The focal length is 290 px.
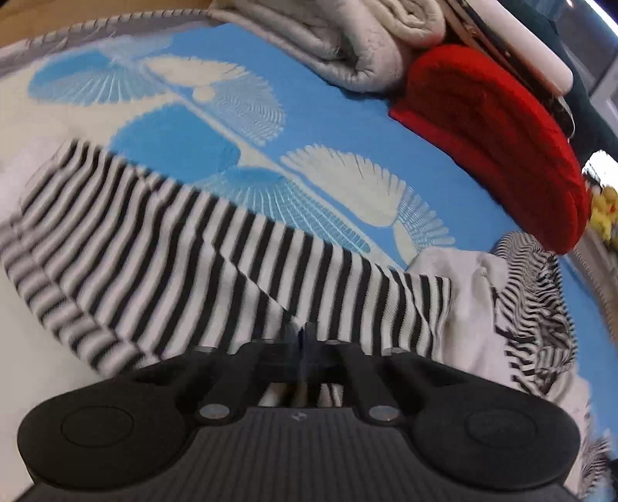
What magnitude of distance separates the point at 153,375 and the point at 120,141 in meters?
0.254

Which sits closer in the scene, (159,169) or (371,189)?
(159,169)

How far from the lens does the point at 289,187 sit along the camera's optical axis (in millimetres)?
280

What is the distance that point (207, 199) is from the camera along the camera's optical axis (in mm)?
214

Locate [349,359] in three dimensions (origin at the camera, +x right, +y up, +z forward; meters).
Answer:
(0.016, -0.034, 0.091)

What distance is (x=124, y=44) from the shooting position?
0.347m

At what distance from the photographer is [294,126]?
1.174 feet

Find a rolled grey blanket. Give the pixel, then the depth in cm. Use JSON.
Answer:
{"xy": [348, 50], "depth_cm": 48.1}

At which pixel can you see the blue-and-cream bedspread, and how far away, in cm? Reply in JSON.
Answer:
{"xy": [328, 116], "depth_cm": 41.7}

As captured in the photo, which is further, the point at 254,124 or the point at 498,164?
the point at 498,164

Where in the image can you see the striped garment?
(238, 271)

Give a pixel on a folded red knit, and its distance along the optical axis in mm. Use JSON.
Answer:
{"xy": [494, 138], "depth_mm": 476}

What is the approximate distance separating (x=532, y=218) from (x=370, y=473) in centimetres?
75.2

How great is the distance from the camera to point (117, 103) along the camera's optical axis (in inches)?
10.11

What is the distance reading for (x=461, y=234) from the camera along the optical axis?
1.234 feet

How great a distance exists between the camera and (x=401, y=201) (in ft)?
1.148

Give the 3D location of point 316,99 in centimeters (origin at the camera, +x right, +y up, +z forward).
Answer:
(2.7, 27.1, 44.2)

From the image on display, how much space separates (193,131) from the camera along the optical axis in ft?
0.900

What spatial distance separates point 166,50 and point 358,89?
15.52 inches

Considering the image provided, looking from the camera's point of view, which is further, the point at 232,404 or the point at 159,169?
the point at 159,169

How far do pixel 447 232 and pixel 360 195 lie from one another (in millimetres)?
144
